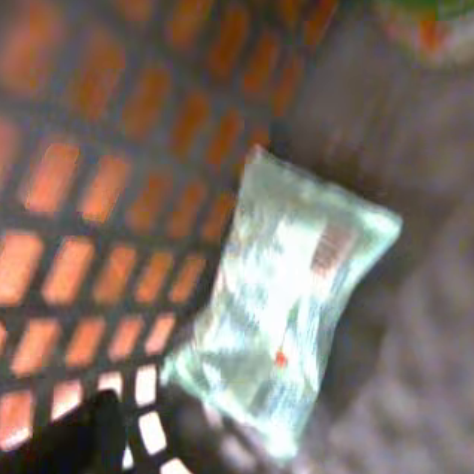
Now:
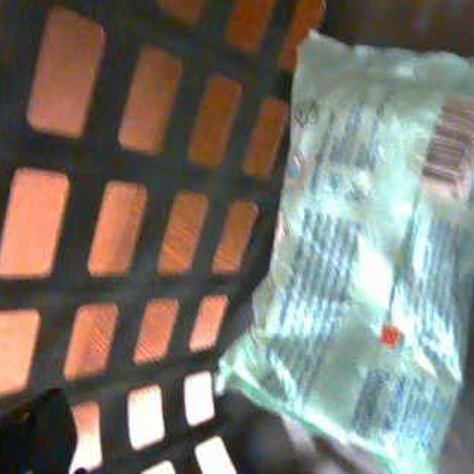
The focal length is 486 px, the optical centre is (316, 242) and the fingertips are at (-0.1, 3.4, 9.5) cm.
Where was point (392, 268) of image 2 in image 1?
[286, 319]
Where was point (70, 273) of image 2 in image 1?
[82, 302]
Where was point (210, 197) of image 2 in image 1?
[175, 255]
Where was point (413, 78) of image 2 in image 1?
[312, 204]
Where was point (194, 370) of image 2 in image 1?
[144, 364]
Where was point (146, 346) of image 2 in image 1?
[118, 347]
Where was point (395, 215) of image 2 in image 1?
[291, 287]
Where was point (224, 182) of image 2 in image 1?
[186, 246]
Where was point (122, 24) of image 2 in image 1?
[142, 160]
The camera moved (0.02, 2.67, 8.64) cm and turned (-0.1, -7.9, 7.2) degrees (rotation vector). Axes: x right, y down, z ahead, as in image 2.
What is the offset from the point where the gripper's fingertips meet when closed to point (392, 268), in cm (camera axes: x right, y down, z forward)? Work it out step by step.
Match in image 1: (286, 319)
Lens distortion: small
Corrected for the turn = (286, 319) rotated by (0.1, 7.9, -7.2) degrees = (363, 317)
Shift in y = 317 − 268 = 49 px
Pixels from centre = 317 − 242 = 75 px
Depth = (focal length × move down − pixels from centre × move ahead) ÷ shift = (486 × 2.67 − 75 × 8.64) ÷ 49 = (1297.62 − 648) ÷ 49 = 649.62 ÷ 49 = 13.3 cm
Right of the camera = (x − centre x) × depth ÷ focal length = (392 − 316) × 13.3 ÷ 486 = 2.1 cm
Down from the camera = (y − centre y) × depth ÷ focal length = (268 − 242) × 13.3 ÷ 486 = 0.7 cm
From the fingertips = (right, down, depth) − fingertips = (2.1, 0.7, 13.3) − (-0.1, 3.4, 9.5) = (2.2, -2.7, 3.8) cm
If I closed now, would that point be between the fingertips? no
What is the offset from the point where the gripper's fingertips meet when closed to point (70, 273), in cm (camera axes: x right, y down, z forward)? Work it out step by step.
Match in image 1: (82, 302)
Lens distortion: small
Corrected for the turn = (82, 302) rotated by (0.1, 7.9, -7.2) degrees = (168, 321)
Shift in x = 168 − 70 = 98 px
Pixels from centre = 168 − 316 = -148 px
Depth = (focal length × move right − pixels from centre × move ahead) ÷ shift = (486 × 0.02 − (-148) × 8.64) ÷ 98 = (9.72 − (-1278.72)) ÷ 98 = 1288.44 ÷ 98 = 13.1 cm
Right of the camera = (x − centre x) × depth ÷ focal length = (70 − 316) × 13.1 ÷ 486 = -6.6 cm
Down from the camera = (y − centre y) × depth ÷ focal length = (273 − 242) × 13.1 ÷ 486 = 0.8 cm
From the fingertips = (right, down, depth) − fingertips = (-6.6, 0.8, 13.1) − (-0.1, 3.4, 9.5) = (-6.5, -2.6, 3.6) cm
If I closed now, would that point be between the fingertips? no
